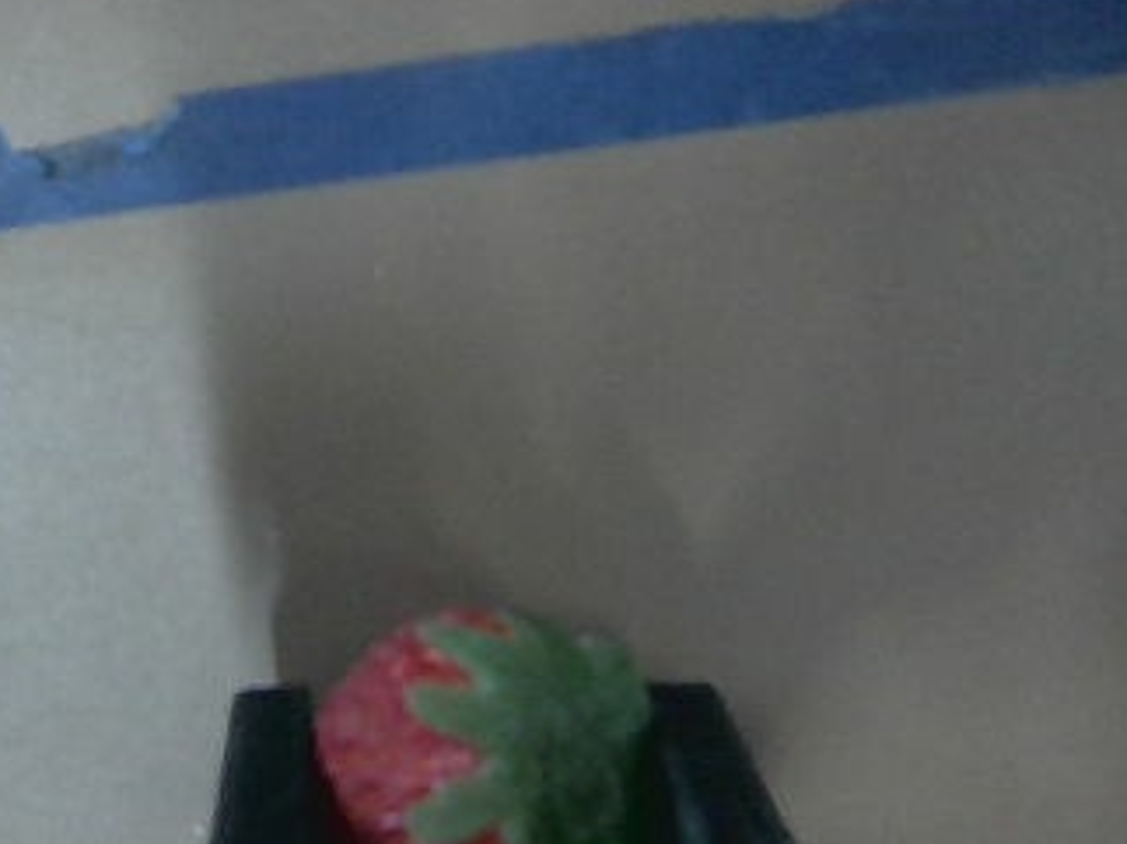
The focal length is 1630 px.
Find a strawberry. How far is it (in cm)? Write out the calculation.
Position in the image: (481, 733)
Opposite edges: (330, 805), (638, 805)
Apparent size = 638 − 330 = 308 px
True size ≈ 2.7 cm
Distance = focal length × true size / apparent size = 1630 × 2.7 / 308 = 14.3 cm
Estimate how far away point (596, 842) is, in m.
0.14
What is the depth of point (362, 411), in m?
0.15
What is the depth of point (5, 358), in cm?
15.3
